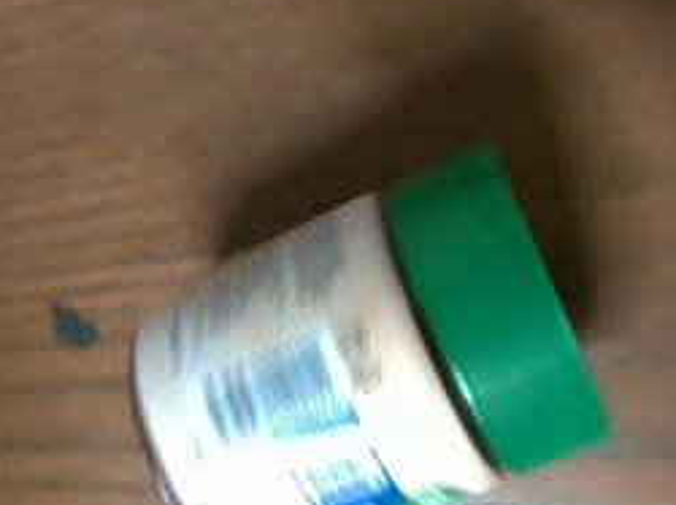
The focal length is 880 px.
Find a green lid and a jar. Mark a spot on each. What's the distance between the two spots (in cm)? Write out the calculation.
Green lid: pixel (479, 284), depth ≈ 15.4 cm
Jar: pixel (366, 379), depth ≈ 15.6 cm
Offset in the image plane ≈ 2.6 cm
Depth offset = 15.6 - 15.4 = 0.2 cm
Distance = √(offset in the image plane² + depth offset²) = √(2.6² + 0.2²) = 2.6 cm
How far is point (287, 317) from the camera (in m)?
0.160
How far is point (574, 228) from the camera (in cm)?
21.0
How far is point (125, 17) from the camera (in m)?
0.223
